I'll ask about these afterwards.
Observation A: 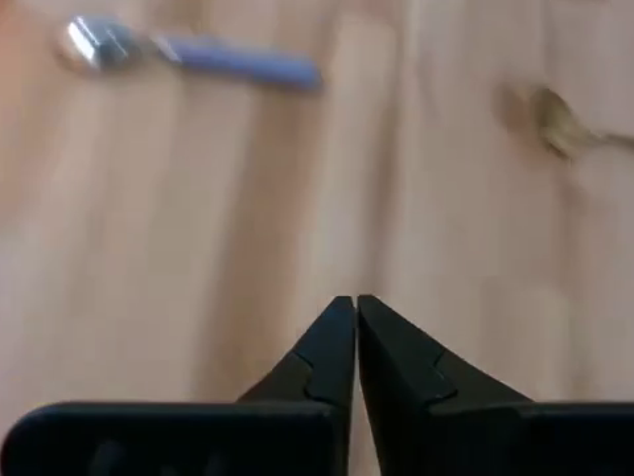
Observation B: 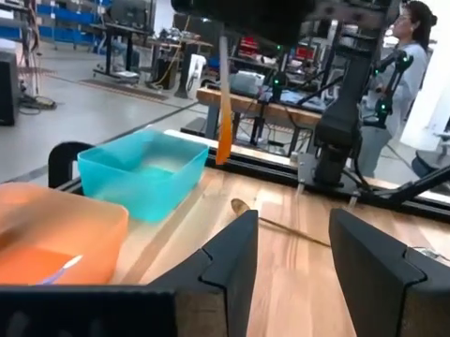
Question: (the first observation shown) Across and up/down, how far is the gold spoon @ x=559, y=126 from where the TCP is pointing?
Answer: right by 5.1 inches, then up by 1.3 inches

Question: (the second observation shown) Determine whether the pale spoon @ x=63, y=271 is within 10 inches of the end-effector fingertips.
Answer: yes

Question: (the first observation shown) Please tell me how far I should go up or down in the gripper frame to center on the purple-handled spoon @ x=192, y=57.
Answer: up by 2.9 inches

